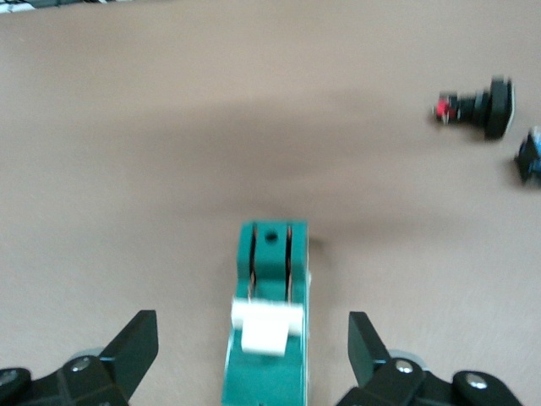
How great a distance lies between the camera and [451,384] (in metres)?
0.099

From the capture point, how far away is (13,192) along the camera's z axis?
0.312 meters

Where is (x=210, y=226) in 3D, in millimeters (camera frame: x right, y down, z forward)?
(-51, 16, 268)

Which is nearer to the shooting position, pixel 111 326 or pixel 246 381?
pixel 246 381

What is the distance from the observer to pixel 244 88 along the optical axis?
38.4cm

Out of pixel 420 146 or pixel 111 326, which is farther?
pixel 420 146

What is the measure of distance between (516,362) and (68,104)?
19.39 inches

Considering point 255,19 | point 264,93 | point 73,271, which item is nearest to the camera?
point 73,271

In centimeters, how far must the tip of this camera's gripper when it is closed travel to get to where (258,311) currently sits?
1.7

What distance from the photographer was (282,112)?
35.0 centimetres

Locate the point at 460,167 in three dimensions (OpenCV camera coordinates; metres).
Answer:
(0.163, -0.034, 0.283)

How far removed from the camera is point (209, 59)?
1.423ft

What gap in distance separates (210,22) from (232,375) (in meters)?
0.506

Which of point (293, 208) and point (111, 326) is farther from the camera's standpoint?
point (293, 208)

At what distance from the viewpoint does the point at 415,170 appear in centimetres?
28.6

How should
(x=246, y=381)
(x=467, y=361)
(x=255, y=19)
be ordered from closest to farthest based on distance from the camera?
(x=246, y=381) < (x=467, y=361) < (x=255, y=19)

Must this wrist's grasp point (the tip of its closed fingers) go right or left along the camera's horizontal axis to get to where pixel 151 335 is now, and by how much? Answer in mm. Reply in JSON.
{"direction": "left", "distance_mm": 44}

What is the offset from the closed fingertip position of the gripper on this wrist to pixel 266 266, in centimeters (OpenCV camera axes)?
(0.7, -2.7, 2.9)

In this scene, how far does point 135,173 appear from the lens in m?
0.313

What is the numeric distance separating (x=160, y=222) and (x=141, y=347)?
0.502ft

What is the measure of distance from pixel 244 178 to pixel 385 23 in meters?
0.333

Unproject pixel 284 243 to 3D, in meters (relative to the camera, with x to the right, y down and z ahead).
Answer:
(0.007, 0.022, 0.198)

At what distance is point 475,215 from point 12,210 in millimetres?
399

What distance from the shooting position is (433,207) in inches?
10.23

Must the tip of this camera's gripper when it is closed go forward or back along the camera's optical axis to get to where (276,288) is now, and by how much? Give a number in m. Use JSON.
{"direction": "forward", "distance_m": 0.032}

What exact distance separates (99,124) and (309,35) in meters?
0.296

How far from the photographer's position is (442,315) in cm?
20.9
